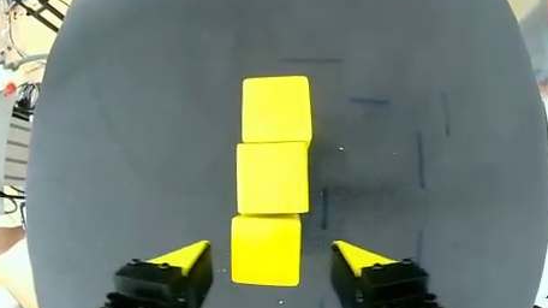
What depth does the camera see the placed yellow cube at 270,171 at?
10.7cm.

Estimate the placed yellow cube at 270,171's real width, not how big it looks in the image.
2.9cm.

